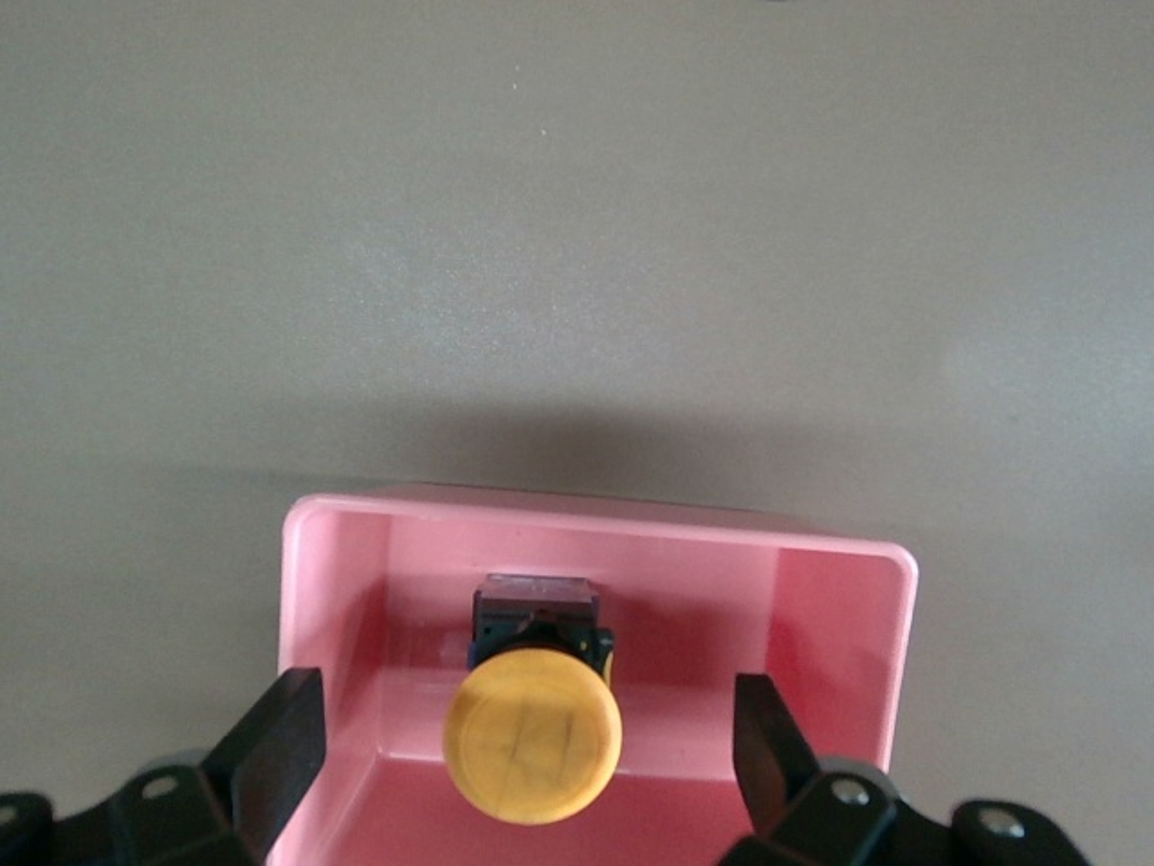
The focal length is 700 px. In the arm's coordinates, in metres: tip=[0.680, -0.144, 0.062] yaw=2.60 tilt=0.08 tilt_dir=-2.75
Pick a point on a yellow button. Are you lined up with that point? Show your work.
Yellow button: pixel (532, 733)
Spot straight below the gripper: (535, 689)
Offset right in the image ≈ 0.000 m
Offset up in the image ≈ -0.002 m
Image right, in the arm's axes = (cos(yaw), sin(yaw)) = (cos(2.60), sin(2.60)) = (-0.857, 0.516)
Image up, in the arm's axes = (-sin(yaw), cos(yaw)) = (-0.516, -0.857)
Move = offset right × image right + offset up × image up = 0.000 × (-0.857, 0.516) + (-0.002) × (-0.516, -0.857) = (0.001, 0.002) m
Goal = tip + move = (0.680, -0.144) + (0.001, 0.002) = (0.681, -0.142) m
Length of the move = √(0.001² + 0.002²) = 0.002 m
Lined up (within 0.02 m)? 0.002 < 0.02, so yes
